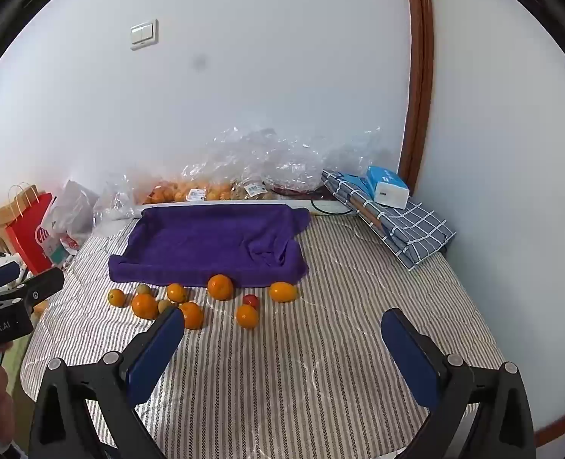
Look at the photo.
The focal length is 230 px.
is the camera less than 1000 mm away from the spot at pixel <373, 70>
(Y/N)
Y

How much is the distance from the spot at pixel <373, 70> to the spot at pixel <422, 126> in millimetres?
226 mm

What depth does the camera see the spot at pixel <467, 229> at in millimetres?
The spot at pixel <467, 229> sits about 447 mm away.

